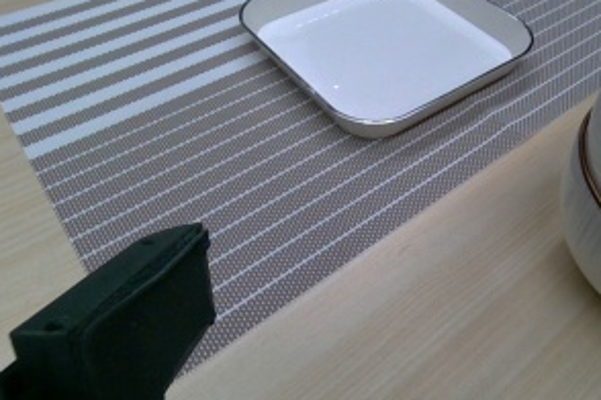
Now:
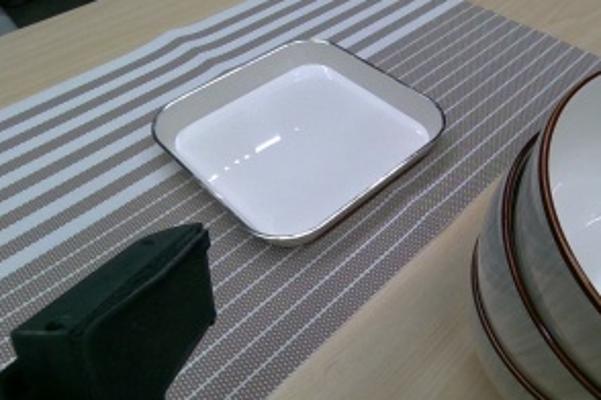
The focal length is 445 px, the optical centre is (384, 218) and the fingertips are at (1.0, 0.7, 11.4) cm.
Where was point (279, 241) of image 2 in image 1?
[360, 129]
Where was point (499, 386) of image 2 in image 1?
[589, 268]
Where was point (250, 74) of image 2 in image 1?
out of view
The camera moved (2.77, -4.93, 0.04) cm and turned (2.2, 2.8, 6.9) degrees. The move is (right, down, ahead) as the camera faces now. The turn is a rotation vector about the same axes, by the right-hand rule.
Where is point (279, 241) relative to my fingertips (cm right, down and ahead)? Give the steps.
Same point in image 1: (360, 129)
Lens distortion: small
With the camera's turn undone = (360, 129) rotated by (-2.2, -2.8, -6.9) degrees = (329, 151)
Parallax in y = 151 - 241 = -90 px
Pixels from centre = 151 - 218 = -67 px
Depth = (focal length · move down - pixels from centre · move ahead) / parallax = (445 · (-4.93) - (-67) · 0.04) / (-90) = (-2193.85 - (-2.68)) / (-90) = -2191.17 / (-90) = 24.3 cm
Right of the camera = (x - centre x) · depth / focal length = (279 - 384) · 24.3 / 445 = -5.7 cm
Down from the camera = (y - centre y) · depth / focal length = (241 - 218) · 24.3 / 445 = 1.3 cm
Offset = (right, down, depth) - fingertips = (-5.7, 1.3, 24.3) - (1.0, 0.7, 11.4) = (-6.7, 0.6, 12.9) cm
Would the fingertips close on that exact spot? no
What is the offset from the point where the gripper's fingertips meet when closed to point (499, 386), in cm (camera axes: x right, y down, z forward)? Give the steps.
Same point in image 1: (589, 268)
Lens distortion: small
With the camera's turn undone = (589, 268) rotated by (-2.2, -2.8, -6.9) degrees = (569, 261)
Parallax in y = 261 - 386 = -125 px
Pixels from centre = 261 - 218 = 43 px
Depth = (focal length · move down - pixels from centre · move ahead) / parallax = (445 · (-4.93) - 43 · 0.04) / (-125) = (-2193.85 - 1.72) / (-125) = -2195.57 / (-125) = 17.6 cm
Right of the camera = (x - centre x) · depth / focal length = (499 - 384) · 17.6 / 445 = 4.5 cm
Down from the camera = (y - centre y) · depth / focal length = (386 - 218) · 17.6 / 445 = 6.6 cm
Offset = (right, down, depth) - fingertips = (4.5, 6.6, 17.6) - (1.0, 0.7, 11.4) = (3.5, 5.9, 6.2) cm
Would the fingertips close on that exact spot? no
